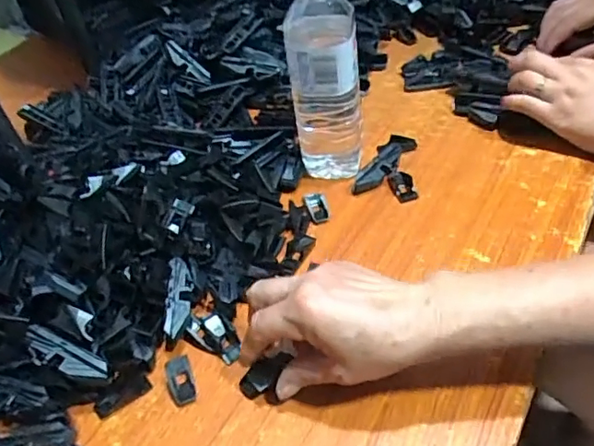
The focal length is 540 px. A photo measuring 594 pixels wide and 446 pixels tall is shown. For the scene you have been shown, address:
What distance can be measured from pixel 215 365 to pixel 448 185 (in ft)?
0.944

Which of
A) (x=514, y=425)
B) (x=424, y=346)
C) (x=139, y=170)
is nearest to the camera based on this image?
(x=424, y=346)

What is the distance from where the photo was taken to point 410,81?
0.678 metres

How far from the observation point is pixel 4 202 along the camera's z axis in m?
0.469

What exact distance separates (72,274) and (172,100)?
0.320m

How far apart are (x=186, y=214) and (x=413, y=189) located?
8.81 inches

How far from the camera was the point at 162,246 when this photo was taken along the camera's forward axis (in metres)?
0.477

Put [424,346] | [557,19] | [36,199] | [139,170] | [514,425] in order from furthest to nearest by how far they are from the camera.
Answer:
[557,19] → [139,170] → [36,199] → [514,425] → [424,346]

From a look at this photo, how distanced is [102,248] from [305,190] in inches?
8.51

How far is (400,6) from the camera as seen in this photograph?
2.544 feet

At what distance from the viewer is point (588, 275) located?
331 millimetres

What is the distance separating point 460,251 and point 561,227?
9.4cm

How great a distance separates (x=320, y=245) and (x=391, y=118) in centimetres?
21.4

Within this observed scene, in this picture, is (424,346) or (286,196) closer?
(424,346)

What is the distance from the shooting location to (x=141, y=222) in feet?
1.594

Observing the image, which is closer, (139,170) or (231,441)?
(231,441)

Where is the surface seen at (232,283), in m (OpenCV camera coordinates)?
(-0.054, 0.051, 0.459)

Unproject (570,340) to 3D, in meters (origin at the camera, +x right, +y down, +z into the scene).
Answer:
(0.164, 0.070, 0.325)

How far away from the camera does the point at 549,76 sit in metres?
0.540

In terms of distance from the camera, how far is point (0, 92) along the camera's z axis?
0.860 m

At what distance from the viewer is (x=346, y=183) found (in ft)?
1.855

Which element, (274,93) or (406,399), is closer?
(406,399)

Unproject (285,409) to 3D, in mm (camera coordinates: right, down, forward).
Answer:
(-8, 135, 394)
